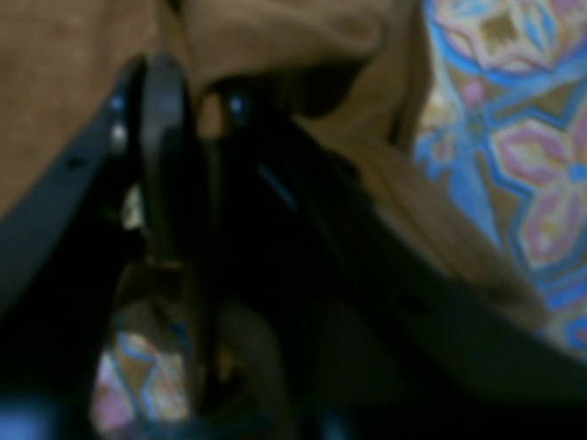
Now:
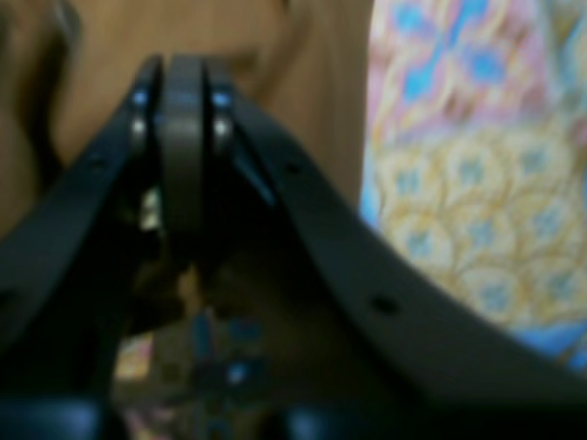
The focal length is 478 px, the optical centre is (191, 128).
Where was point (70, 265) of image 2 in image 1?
on the gripper
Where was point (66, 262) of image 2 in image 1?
on the gripper
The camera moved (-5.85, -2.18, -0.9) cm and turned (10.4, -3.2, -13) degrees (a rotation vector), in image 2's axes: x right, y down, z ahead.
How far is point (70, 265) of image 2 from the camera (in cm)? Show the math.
In image 1: it moves with the camera, so can't triangulate
Depth by eye ~ 6.3 cm
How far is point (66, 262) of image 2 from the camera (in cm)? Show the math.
In image 1: it moves with the camera, so can't triangulate
Depth by eye ~ 6.3 cm
